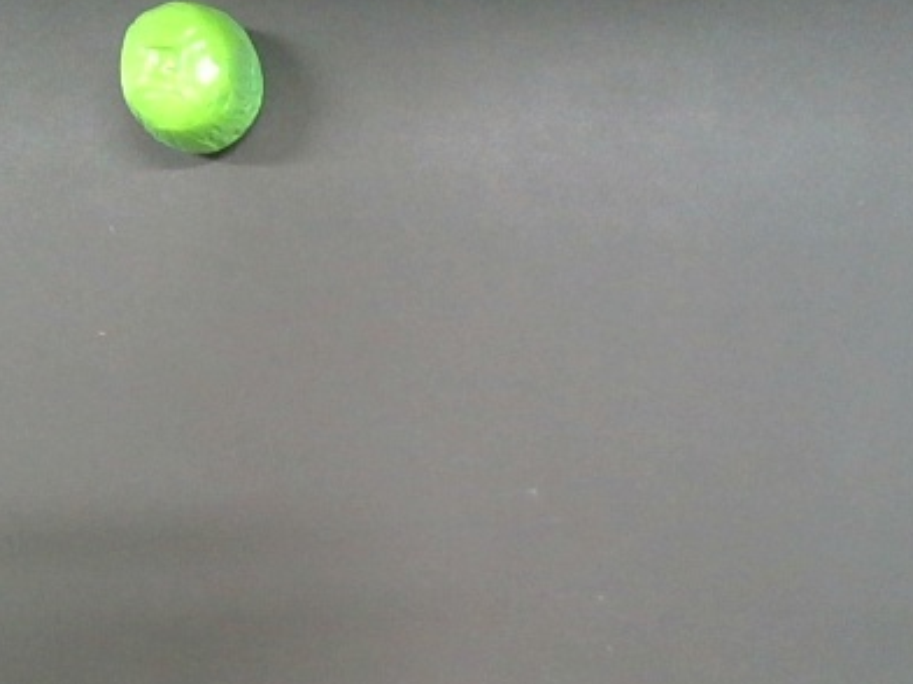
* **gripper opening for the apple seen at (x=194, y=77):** 8.1 centimeters
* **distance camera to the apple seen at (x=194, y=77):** 46.2 centimeters
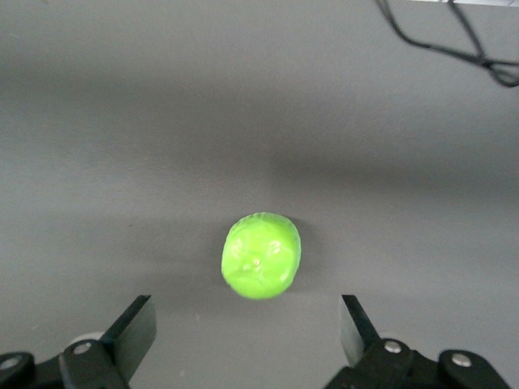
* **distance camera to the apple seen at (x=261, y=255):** 23.8 centimeters
